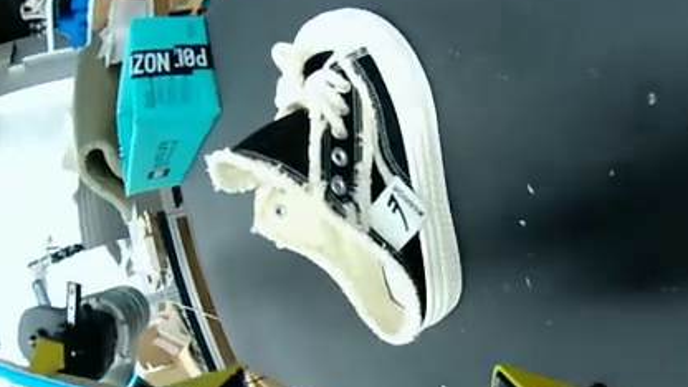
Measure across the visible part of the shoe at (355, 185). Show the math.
True span ~ 15.2 cm
Opposite edges: (297, 254), (433, 96)
Span in the image = sqrt((433 - 297)**2 + (254 - 96)**2) = 208 px
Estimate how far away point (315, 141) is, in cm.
18.9
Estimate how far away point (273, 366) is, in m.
0.584
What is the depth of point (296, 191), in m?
0.178
